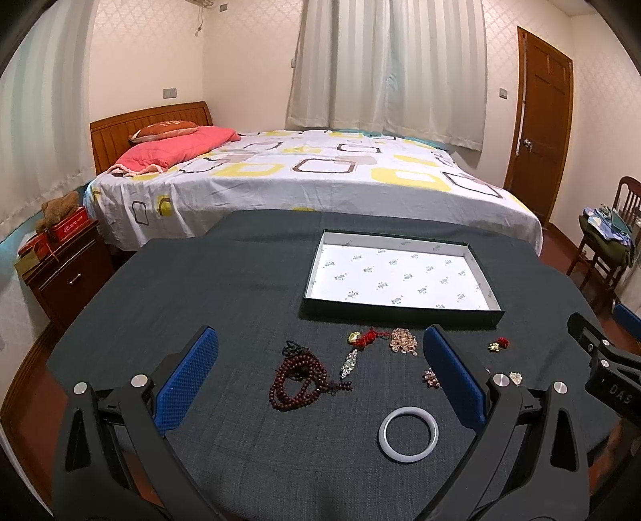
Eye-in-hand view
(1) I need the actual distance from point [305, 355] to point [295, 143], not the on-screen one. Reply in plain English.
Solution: Just about 130.8 cm.
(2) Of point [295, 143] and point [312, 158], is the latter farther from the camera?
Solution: No.
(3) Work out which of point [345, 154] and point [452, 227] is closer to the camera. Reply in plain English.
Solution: Closer: point [452, 227]
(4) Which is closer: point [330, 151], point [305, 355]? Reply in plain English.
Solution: The closer one is point [305, 355].
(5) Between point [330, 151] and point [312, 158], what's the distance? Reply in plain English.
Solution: I'd say 17.0 cm.
